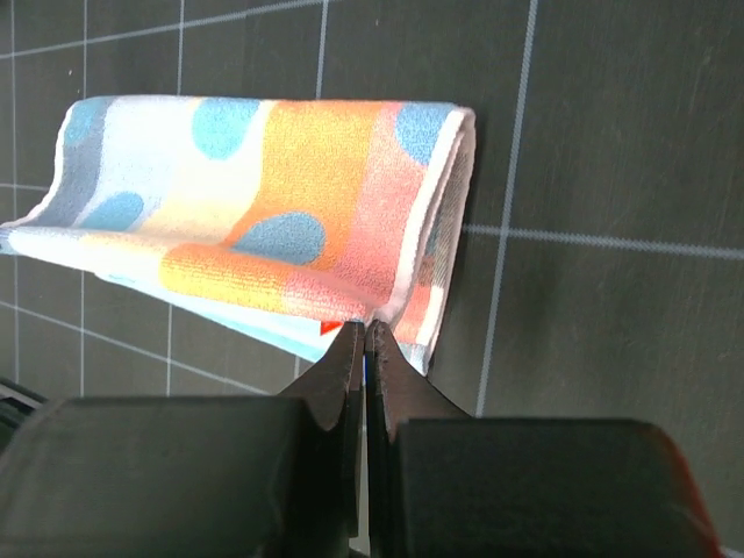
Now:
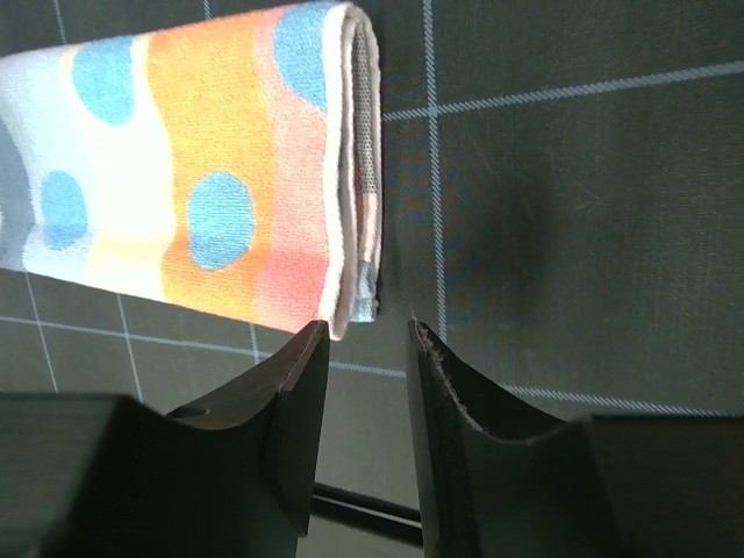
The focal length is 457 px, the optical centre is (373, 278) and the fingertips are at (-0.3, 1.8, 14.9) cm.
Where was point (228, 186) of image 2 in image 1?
[305, 224]
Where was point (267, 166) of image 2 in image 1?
[348, 211]
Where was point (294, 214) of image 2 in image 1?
[364, 256]
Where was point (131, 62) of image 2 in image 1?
[257, 109]
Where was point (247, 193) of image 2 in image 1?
[322, 232]
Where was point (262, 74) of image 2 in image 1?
[377, 129]
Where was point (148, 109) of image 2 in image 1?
[252, 149]
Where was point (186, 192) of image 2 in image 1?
[256, 220]
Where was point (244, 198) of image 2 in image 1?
[318, 235]
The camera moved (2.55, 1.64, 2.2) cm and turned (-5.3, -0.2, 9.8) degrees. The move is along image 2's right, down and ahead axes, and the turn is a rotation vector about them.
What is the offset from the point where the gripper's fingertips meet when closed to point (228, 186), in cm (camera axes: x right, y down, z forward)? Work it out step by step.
Match in image 1: (305, 224)
Lens distortion: small
Without the rotation = (305, 224) rotated by (5.3, 0.2, -9.8) degrees = (294, 193)
Parallax in x = 294 - 228 = 66 px
Pixels from centre = 294 - 373 = -79 px
Depth = (focal length · move right - pixels from centre · move ahead) / parallax = (457 · 2.55 - (-79) · 2.2) / 66 = (1165.35 - (-173.8)) / 66 = 1339.15 / 66 = 20.3 cm
Right of the camera = (x - centre x) · depth / focal length = (228 - 373) · 20.3 / 457 = -6.4 cm
Down from the camera = (y - centre y) · depth / focal length = (186 - 278) · 20.3 / 457 = -4.1 cm
Offset = (right, down, depth) - fingertips = (-6.4, -4.1, 20.3) - (-0.3, 1.8, 14.9) = (-6.1, -5.9, 5.4) cm
Between the fingers? no
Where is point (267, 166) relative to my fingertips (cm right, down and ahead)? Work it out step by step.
Match in image 1: (348, 211)
Lens distortion: small
Without the rotation = (348, 211) rotated by (5.3, 0.2, -9.8) degrees = (334, 173)
Parallax in x = 334 - 267 = 67 px
Pixels from centre = 334 - 373 = -39 px
Depth = (focal length · move right - pixels from centre · move ahead) / parallax = (457 · 2.55 - (-39) · 2.2) / 67 = (1165.35 - (-85.8)) / 67 = 1251.15 / 67 = 18.7 cm
Right of the camera = (x - centre x) · depth / focal length = (267 - 373) · 18.7 / 457 = -4.3 cm
Down from the camera = (y - centre y) · depth / focal length = (166 - 278) · 18.7 / 457 = -4.6 cm
Offset = (right, down, depth) - fingertips = (-4.3, -4.6, 18.7) - (-0.3, 1.8, 14.9) = (-4.0, -6.4, 3.8) cm
Between the fingers? no
